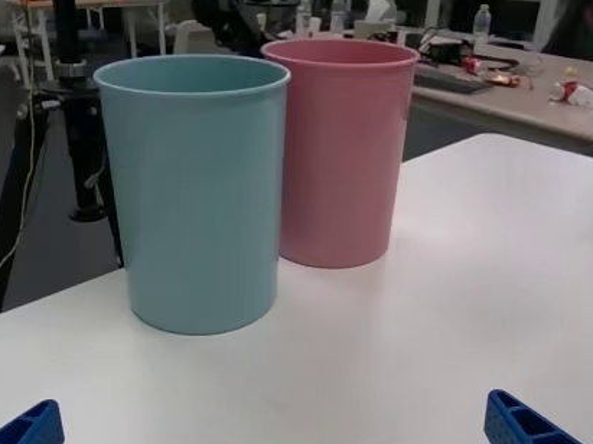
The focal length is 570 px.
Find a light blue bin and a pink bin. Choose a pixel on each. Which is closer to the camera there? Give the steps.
Light blue bin: pixel (195, 167), depth ≈ 43.8 cm
Pink bin: pixel (345, 120), depth ≈ 54.6 cm
Depths: 43.8 < 54.6
Answer: light blue bin
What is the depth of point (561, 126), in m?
1.504
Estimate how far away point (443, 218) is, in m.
0.757
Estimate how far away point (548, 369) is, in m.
0.489
